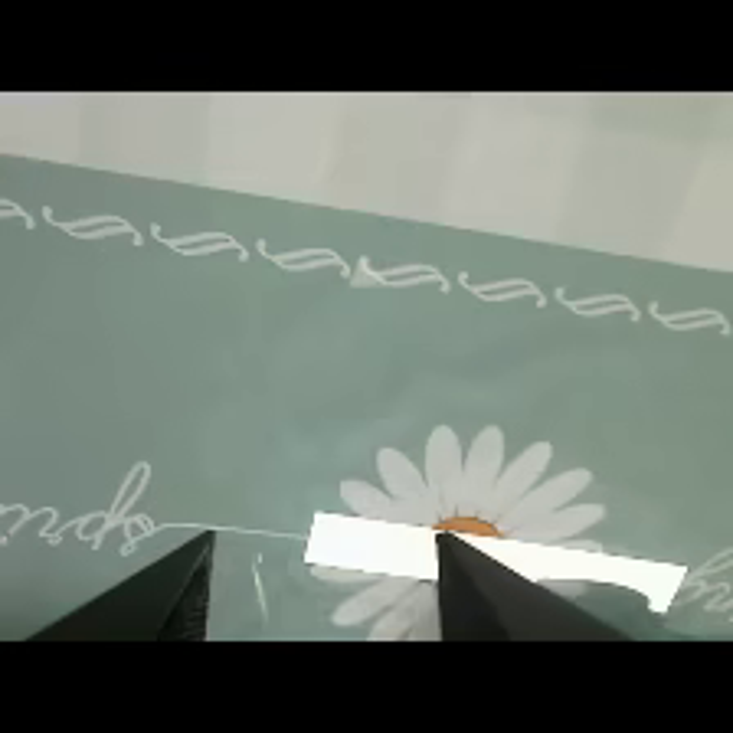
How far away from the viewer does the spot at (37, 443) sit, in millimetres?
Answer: 282 mm
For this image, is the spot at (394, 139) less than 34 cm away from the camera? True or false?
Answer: True
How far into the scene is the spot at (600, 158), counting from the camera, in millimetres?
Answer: 247 mm
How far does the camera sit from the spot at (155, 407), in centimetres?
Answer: 27.8 cm
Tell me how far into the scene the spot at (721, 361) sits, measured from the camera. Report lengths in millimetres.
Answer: 281 mm
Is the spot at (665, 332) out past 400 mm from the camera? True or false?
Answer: False
